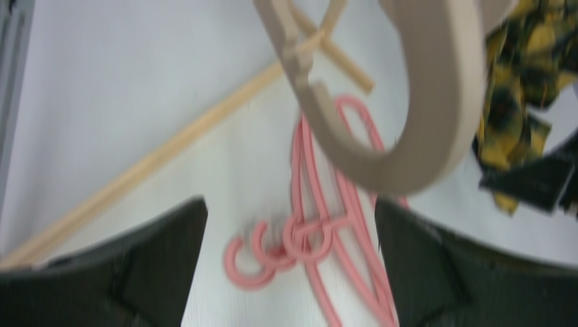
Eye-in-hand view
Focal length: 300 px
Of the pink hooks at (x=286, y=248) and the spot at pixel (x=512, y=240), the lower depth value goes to the pink hooks at (x=286, y=248).
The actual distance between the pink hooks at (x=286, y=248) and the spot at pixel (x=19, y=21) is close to 564 millimeters.
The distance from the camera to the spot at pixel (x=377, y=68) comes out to 582 millimeters.
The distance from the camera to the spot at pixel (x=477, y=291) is 67 millimeters.
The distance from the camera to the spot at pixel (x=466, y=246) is 84 millimeters.
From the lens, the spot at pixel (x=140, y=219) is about 415 millimeters away.
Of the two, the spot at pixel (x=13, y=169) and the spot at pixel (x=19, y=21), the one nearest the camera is the spot at pixel (x=13, y=169).
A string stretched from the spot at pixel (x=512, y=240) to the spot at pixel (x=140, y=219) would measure 630 millimeters.
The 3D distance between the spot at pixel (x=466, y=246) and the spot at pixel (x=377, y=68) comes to 555 millimeters.
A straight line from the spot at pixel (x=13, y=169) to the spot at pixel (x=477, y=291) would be 542 millimeters long.
